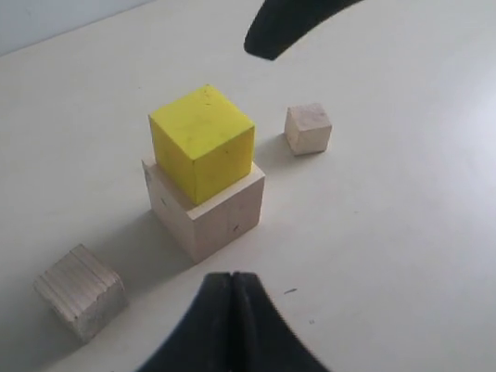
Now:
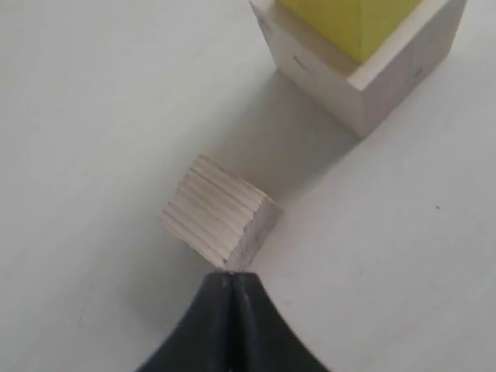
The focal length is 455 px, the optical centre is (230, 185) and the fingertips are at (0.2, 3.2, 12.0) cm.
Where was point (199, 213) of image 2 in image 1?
[66, 281]
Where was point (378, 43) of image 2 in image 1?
[207, 196]
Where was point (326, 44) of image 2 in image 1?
[179, 191]
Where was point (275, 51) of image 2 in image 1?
[152, 195]
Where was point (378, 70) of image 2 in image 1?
[205, 210]
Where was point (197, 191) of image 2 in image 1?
[69, 267]
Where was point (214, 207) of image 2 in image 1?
[79, 279]
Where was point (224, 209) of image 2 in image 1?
[86, 281]
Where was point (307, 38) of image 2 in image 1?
[169, 185]
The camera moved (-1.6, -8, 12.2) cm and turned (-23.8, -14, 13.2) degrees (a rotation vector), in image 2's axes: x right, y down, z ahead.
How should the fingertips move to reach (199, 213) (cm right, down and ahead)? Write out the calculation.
Match in image 1: (66, 281)
Lens distortion: small
Corrected for the turn = (66, 281) rotated by (23.8, 14, -13.2) degrees = (188, 111)
Shift in y = 111 - 213 = -102 px
Pixels from centre = 111 - 185 = -74 px
Depth = (focal length * move down - pixels from centre * move ahead) / shift = (455 * (-8) - (-74) * 12.2) / (-102) = (-3640 - (-902.8)) / (-102) = -2737.2 / (-102) = 26.8 cm
Right of the camera = (x - centre x) * depth / focal length = (199 - 230) * 26.8 / 455 = -1.8 cm
Down from the camera = (y - centre y) * depth / focal length = (213 - 185) * 26.8 / 455 = 1.6 cm
From the fingertips = (right, down, depth) - fingertips = (-1.8, 1.6, 26.8) - (0.2, 3.2, 12.0) = (-2.0, -1.6, 14.8) cm
If I closed now, would that point be between the fingertips? no
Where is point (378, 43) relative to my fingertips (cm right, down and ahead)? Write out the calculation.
Match in image 1: (207, 196)
Lens distortion: small
Corrected for the turn = (207, 196) rotated by (23.8, 14, -13.2) degrees = (302, -12)
Shift in x = 302 - 378 = -76 px
Pixels from centre = 302 - 230 = 72 px
Depth = (focal length * move right - pixels from centre * move ahead) / shift = (455 * (-1.6) - 72 * 12.2) / (-76) = (-728 - 878.4) / (-76) = -1606.4 / (-76) = 21.1 cm
Right of the camera = (x - centre x) * depth / focal length = (378 - 230) * 21.1 / 455 = 6.9 cm
Down from the camera = (y - centre y) * depth / focal length = (43 - 185) * 21.1 / 455 = -6.6 cm
From the fingertips = (right, down, depth) - fingertips = (6.9, -6.6, 21.1) - (0.2, 3.2, 12.0) = (6.7, -9.8, 9.1) cm
If I closed now, would that point be between the fingertips? no
